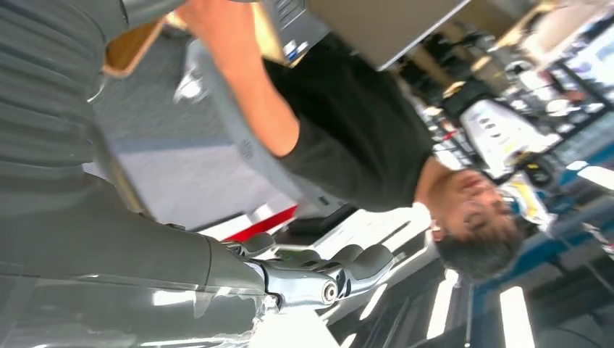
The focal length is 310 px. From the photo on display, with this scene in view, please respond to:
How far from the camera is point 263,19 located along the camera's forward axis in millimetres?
434

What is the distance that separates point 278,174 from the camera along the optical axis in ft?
3.964

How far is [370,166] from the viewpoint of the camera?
0.665 meters

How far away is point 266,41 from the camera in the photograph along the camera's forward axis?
47.7 centimetres

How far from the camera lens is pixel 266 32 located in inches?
18.10
